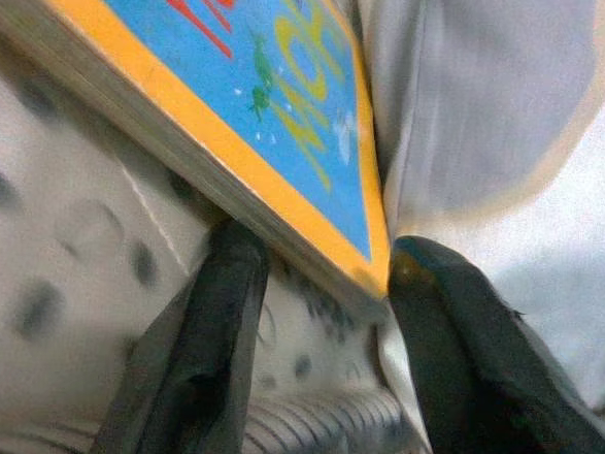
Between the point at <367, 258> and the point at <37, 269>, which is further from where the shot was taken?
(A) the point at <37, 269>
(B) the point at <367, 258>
B
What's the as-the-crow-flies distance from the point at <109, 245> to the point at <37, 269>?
1.3cm
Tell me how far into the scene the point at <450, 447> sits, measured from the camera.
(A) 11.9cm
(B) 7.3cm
B
